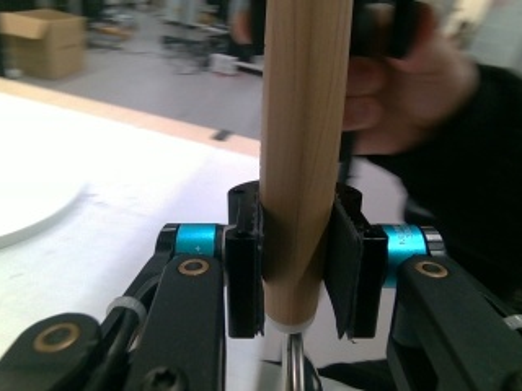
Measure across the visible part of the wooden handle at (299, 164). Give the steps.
Physical span ≈ 1.8 cm
Edges: (261, 161), (336, 167)
Span in pixels = √((336 − 261)² + (167 − 161)²) = 75 px
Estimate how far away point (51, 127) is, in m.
0.485
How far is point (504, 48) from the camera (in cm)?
315.2
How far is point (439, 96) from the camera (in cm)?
17.4
